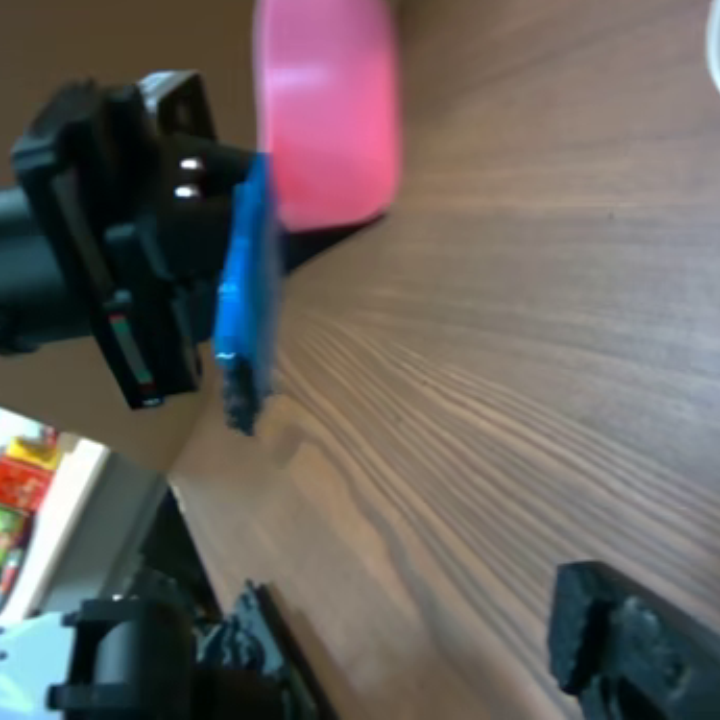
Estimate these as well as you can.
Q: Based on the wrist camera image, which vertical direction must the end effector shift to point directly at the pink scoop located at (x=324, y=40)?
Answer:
Up
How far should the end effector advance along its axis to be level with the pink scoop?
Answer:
Approx. 12.0 cm
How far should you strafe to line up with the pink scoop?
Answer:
Right 1.0 cm
